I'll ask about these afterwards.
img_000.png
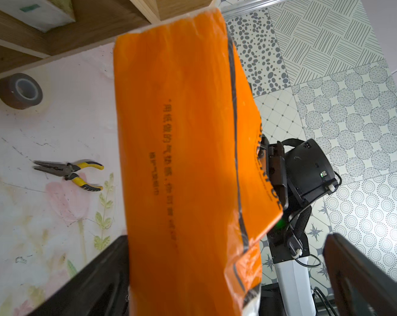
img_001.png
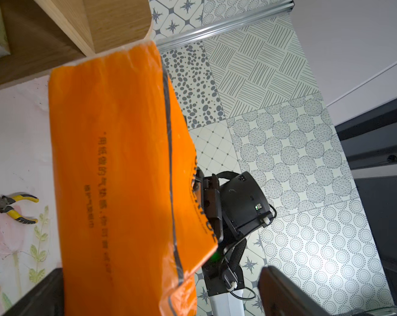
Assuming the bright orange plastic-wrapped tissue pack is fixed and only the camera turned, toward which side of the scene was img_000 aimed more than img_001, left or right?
Left
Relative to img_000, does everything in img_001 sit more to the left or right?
Left
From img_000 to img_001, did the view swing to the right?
Yes
